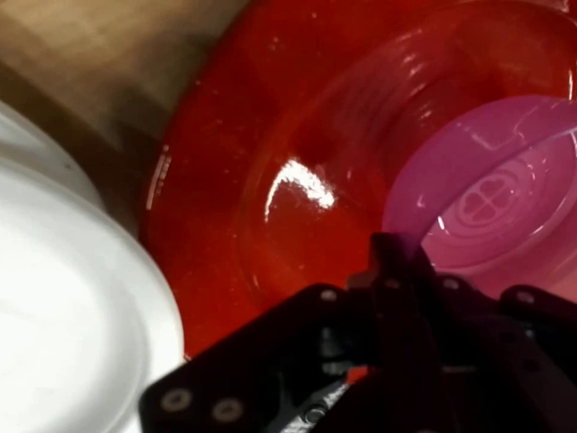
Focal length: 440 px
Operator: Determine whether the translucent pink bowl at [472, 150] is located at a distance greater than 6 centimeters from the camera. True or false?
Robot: true
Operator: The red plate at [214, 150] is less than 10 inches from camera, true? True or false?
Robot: true
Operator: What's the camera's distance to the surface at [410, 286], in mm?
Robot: The camera is 124 millimeters from the surface at [410, 286].
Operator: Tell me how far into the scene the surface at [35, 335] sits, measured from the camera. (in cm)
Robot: It's about 17 centimeters away.
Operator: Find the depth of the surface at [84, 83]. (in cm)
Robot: Looks like 13 centimeters.
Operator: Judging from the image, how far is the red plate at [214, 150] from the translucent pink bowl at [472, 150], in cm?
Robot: 8 centimeters or so.
